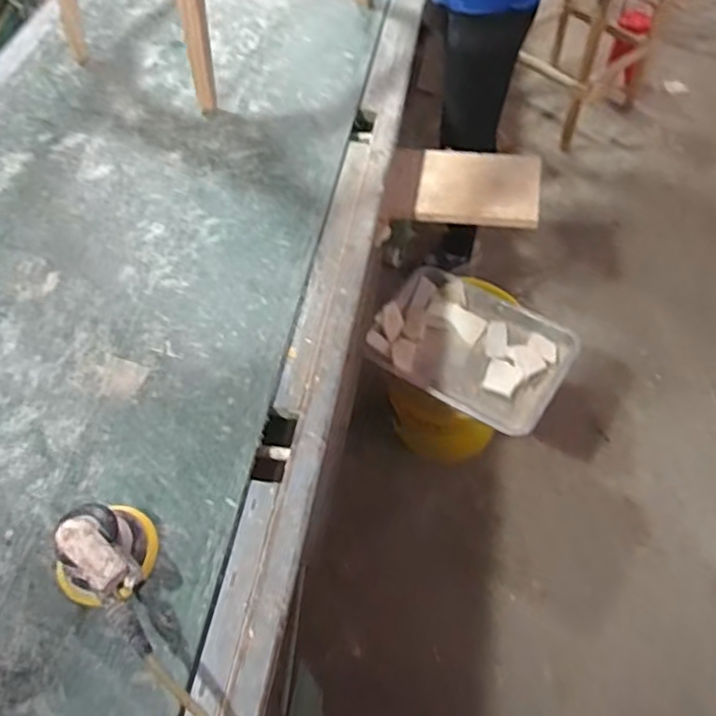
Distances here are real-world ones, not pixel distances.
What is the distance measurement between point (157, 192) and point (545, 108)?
2.01 m

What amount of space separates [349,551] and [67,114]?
3.862 ft

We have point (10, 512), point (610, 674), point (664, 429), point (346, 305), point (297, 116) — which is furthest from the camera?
point (664, 429)

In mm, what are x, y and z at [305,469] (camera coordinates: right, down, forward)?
(-71, 150, 841)

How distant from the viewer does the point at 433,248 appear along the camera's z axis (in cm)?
201.6

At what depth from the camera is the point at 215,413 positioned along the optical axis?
88.9 cm

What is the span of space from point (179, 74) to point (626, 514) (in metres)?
1.50

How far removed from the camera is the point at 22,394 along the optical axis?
36.90 inches

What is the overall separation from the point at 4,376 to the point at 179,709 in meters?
0.57

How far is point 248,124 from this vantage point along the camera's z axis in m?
1.29

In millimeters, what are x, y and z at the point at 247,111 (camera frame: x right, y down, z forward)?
(-231, -517, 1309)

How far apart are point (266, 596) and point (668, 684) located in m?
1.18

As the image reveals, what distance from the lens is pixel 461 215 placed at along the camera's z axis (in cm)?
129.9

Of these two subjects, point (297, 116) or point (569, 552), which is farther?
point (569, 552)

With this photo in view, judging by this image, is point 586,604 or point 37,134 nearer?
point 37,134

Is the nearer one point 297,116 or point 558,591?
point 297,116

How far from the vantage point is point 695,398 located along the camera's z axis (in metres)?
1.76

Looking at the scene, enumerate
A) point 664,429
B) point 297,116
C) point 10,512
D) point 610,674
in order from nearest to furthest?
point 10,512 < point 297,116 < point 610,674 < point 664,429

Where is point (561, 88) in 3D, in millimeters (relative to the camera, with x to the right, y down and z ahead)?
(862, -1139, 2633)

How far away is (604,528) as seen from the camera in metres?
1.54

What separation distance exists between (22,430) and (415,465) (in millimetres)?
959

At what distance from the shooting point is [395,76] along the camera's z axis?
4.474 ft

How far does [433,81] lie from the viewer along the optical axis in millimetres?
1978
